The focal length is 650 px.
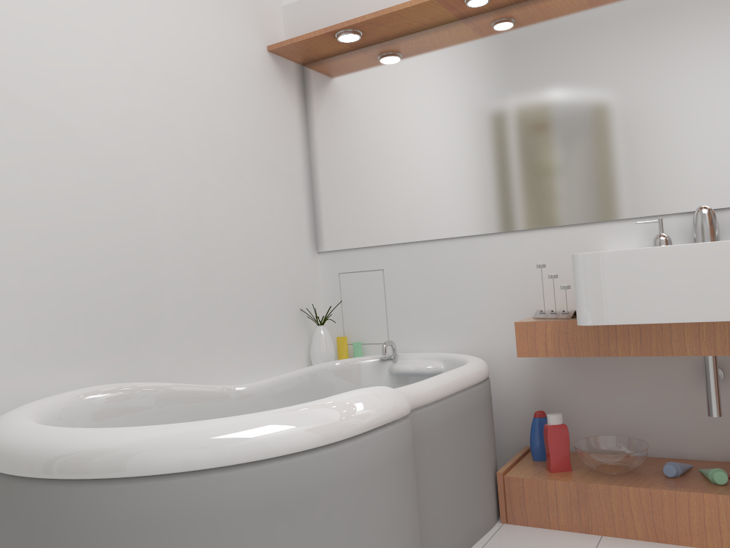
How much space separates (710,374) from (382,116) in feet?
5.42

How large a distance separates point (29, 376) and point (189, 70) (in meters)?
1.25

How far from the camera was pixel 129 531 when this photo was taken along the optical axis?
1.14 metres

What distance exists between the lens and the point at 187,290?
235 cm

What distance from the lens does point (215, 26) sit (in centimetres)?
258

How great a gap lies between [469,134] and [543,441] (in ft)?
4.08

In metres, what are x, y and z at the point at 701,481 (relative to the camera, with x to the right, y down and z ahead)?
(1.07, 0.66, 2.08)

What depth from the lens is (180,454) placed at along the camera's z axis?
1.15m

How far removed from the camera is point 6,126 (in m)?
1.81

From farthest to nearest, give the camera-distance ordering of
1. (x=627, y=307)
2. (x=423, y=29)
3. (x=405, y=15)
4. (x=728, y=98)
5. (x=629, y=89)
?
(x=423, y=29) → (x=405, y=15) → (x=629, y=89) → (x=728, y=98) → (x=627, y=307)

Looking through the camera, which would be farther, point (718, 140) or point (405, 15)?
point (405, 15)

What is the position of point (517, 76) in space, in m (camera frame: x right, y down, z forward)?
(0.60, -0.78, 2.57)

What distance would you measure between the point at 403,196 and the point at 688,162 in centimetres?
111

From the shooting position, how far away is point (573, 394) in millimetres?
2511

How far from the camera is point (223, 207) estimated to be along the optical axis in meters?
2.54

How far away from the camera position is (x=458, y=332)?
2740 millimetres

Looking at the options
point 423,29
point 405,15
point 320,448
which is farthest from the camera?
point 423,29

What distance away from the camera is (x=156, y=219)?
2.25 metres

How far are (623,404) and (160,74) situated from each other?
6.78ft

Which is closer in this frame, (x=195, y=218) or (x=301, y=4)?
(x=195, y=218)

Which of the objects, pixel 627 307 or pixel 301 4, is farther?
pixel 301 4

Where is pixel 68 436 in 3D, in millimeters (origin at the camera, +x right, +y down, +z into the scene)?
(-554, 303, 1214)

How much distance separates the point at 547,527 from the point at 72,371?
162 cm
